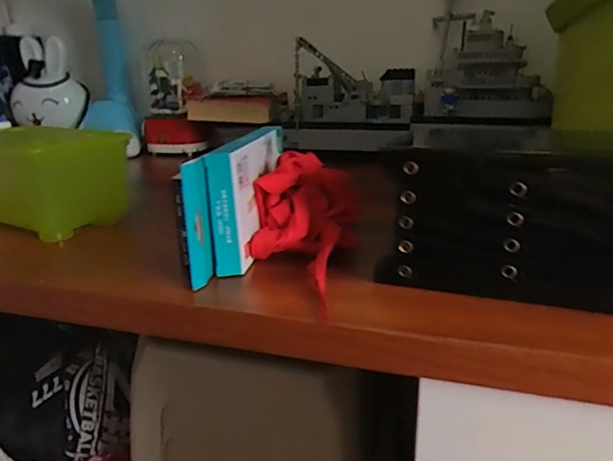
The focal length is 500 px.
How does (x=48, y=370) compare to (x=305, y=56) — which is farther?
(x=48, y=370)

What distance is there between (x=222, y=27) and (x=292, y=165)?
0.552m

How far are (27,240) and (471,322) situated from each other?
0.381 metres

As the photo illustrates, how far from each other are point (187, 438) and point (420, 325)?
428mm

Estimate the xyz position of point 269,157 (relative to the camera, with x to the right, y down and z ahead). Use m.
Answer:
(-0.030, -0.060, 0.408)

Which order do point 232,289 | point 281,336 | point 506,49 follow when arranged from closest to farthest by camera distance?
1. point 281,336
2. point 232,289
3. point 506,49

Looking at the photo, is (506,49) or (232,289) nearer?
(232,289)

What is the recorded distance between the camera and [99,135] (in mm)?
469

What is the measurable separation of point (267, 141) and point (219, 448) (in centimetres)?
38.7

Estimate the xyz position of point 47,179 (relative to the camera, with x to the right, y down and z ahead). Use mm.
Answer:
(-250, -49, 481)

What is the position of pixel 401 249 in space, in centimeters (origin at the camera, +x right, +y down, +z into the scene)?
(5.8, 1.2, 30.4)

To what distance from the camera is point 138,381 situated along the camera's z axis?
1.966ft

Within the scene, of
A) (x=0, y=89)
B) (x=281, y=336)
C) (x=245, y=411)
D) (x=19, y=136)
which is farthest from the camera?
(x=0, y=89)

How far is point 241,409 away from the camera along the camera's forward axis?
0.566 meters

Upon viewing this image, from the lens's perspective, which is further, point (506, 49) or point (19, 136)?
point (506, 49)

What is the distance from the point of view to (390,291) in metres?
0.316

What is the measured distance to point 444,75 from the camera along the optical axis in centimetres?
66.8

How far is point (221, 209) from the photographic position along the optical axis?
1.066 ft

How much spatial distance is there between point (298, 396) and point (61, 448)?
389 mm

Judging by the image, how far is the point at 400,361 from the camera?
0.267 metres

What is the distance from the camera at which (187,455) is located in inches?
23.80

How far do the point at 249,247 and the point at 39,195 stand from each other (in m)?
0.295

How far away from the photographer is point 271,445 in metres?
0.569
